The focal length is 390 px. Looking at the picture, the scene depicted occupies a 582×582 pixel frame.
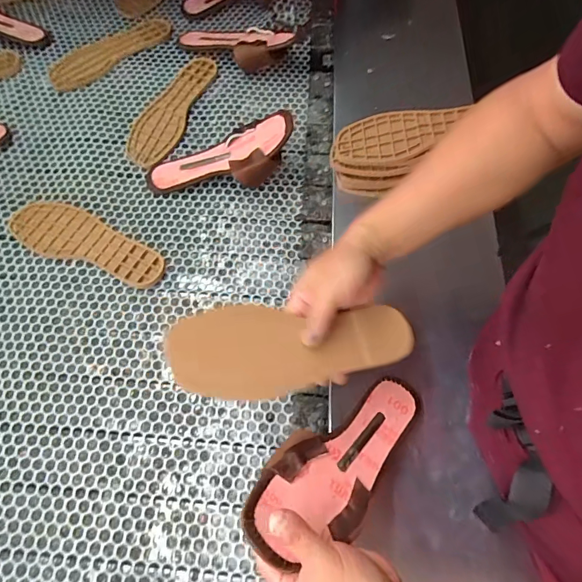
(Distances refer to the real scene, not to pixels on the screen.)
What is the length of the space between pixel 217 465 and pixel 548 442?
34.8cm

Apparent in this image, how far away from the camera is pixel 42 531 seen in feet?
1.441

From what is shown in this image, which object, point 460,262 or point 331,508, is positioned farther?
point 460,262

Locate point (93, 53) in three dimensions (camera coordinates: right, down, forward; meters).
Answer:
(-0.385, -0.463, 0.726)

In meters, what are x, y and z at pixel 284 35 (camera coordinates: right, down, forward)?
(-0.013, -0.468, 0.699)

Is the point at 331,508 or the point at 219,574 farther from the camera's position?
the point at 219,574

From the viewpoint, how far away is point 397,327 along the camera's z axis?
16.63 inches

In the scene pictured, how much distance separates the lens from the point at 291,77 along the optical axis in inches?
28.68

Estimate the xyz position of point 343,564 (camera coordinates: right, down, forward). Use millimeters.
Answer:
(39, 206, 300)

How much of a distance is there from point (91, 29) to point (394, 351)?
2.841 feet

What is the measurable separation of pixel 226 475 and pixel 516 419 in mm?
323

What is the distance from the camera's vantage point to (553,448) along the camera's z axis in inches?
10.82

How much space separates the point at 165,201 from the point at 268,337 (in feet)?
1.193

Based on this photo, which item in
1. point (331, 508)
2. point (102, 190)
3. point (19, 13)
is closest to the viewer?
point (331, 508)

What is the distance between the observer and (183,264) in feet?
1.886

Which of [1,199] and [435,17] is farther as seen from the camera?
[435,17]

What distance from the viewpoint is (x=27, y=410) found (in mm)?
485

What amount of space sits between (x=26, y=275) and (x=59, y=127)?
285 mm

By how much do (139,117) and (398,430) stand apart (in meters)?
0.655

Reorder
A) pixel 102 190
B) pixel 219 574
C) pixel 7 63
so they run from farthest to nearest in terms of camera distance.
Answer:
pixel 7 63 > pixel 102 190 > pixel 219 574

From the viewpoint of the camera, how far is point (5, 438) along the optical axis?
18.56 inches

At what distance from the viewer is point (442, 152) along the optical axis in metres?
0.383

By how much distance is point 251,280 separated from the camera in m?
0.566
